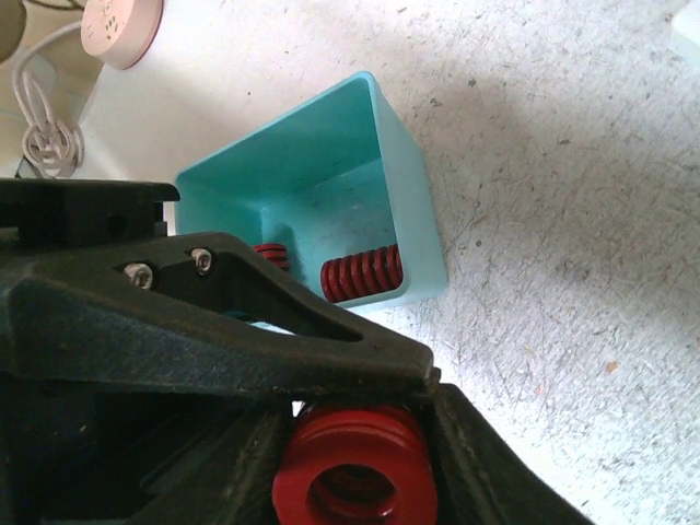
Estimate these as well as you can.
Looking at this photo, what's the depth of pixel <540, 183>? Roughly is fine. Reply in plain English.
Pixel <540, 183> sits about 217 millimeters away.
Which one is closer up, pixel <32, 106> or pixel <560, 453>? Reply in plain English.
Pixel <560, 453> is in front.
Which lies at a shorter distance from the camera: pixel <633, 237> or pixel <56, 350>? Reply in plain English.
It looks like pixel <56, 350> is nearer.
